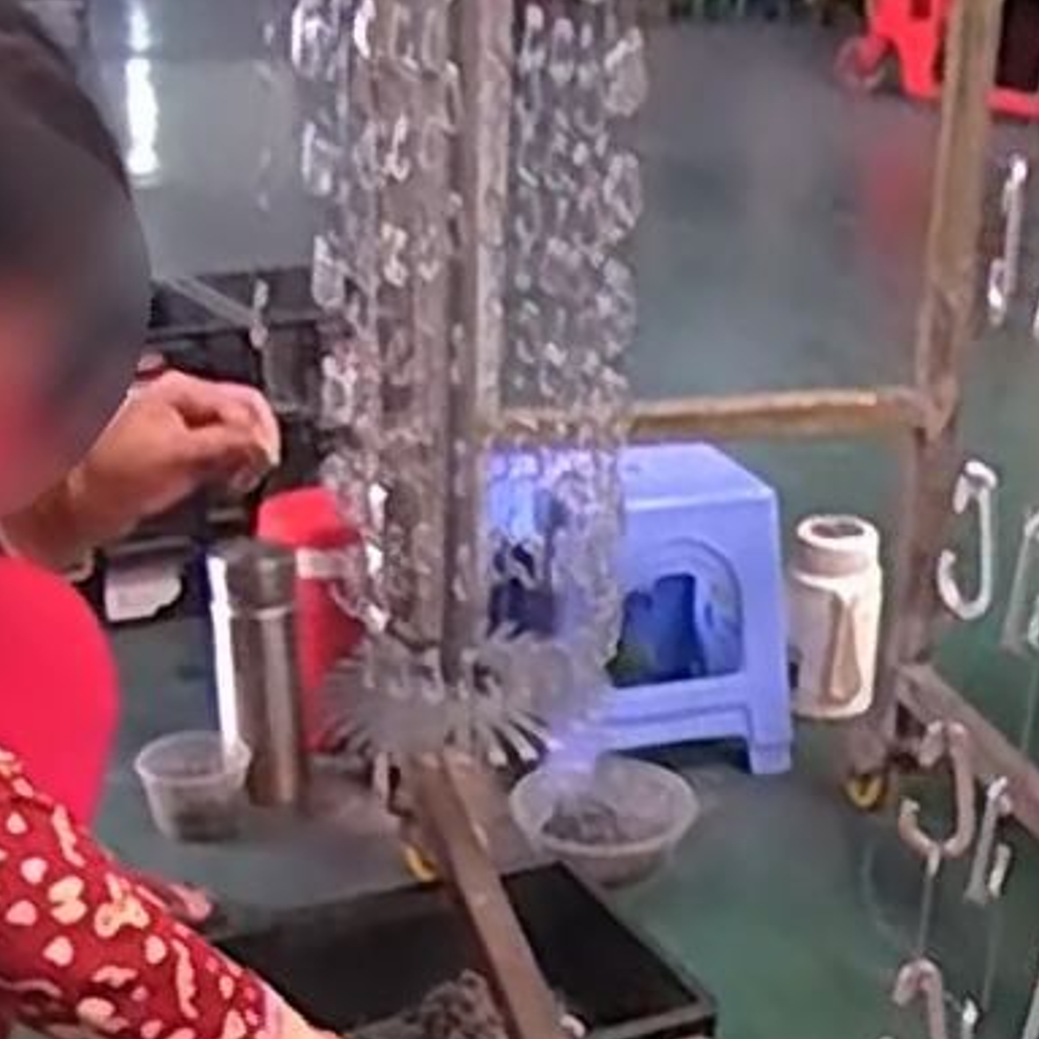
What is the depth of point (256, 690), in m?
1.74
